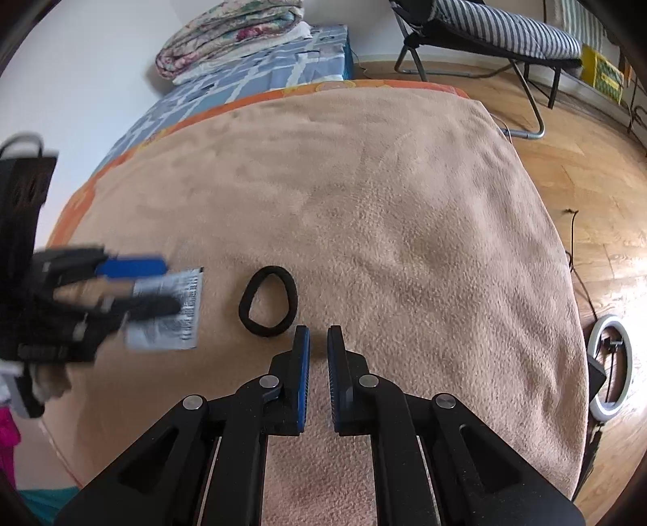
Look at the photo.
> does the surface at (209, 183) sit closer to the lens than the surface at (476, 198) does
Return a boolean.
false
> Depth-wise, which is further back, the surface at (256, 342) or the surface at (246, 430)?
the surface at (256, 342)
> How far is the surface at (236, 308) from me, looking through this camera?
~14.6 cm
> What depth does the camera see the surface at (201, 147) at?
~25.5 cm
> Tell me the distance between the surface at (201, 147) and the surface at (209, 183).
~9.0 cm
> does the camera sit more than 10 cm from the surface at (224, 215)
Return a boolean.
true
